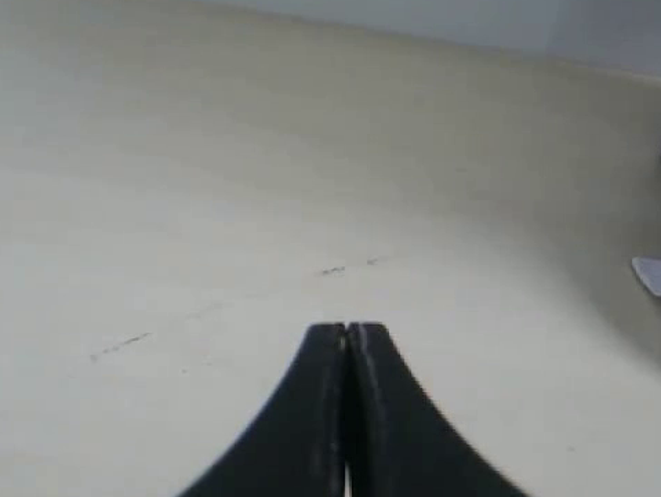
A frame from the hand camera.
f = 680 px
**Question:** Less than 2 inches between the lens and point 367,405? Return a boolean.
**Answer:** false

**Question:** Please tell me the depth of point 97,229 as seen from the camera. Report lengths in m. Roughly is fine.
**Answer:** 0.39

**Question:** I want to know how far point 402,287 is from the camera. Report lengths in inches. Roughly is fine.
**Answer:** 15

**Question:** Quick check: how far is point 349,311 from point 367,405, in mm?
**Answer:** 273

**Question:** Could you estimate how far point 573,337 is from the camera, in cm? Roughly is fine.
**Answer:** 37

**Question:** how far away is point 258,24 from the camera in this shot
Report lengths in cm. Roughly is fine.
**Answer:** 63

